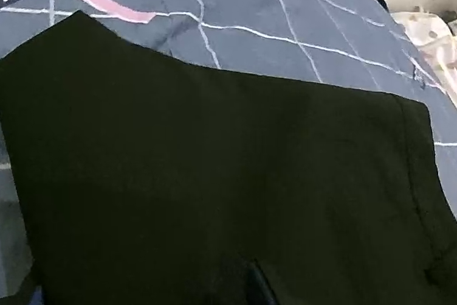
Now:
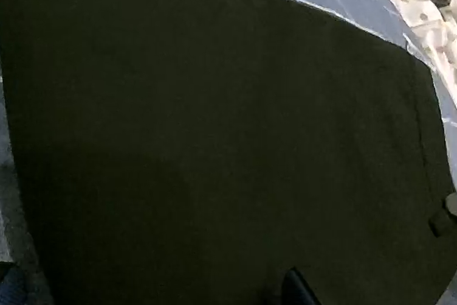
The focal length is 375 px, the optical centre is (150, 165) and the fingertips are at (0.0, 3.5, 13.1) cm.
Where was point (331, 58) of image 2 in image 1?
[316, 120]
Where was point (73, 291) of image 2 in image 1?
out of view
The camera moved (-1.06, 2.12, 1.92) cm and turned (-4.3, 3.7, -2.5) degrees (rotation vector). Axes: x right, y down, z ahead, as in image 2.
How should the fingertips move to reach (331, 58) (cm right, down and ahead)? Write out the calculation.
Match in image 1: (316, 120)
Lens distortion: too large to triangulate
Depth by eye: about 21.2 cm
Right of the camera: about 11.5 cm
Down from the camera: about -6.8 cm
Offset = (right, down, depth) - fingertips = (11.5, -6.8, 21.2) - (0.0, 3.5, 13.1) = (11.5, -10.3, 8.1) cm
Would closing now pinch that exact spot? no
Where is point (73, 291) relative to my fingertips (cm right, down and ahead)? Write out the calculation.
Match in image 1: out of view, so can't triangulate
Depth by eye: about 11.2 cm
Right of the camera: about -2.5 cm
Down from the camera: about 4.0 cm
Offset = (right, down, depth) - fingertips = (-2.5, 4.0, 11.2) - (0.0, 3.5, 13.1) = (-2.5, 0.5, -1.9) cm
Would closing now pinch that exact spot? maybe
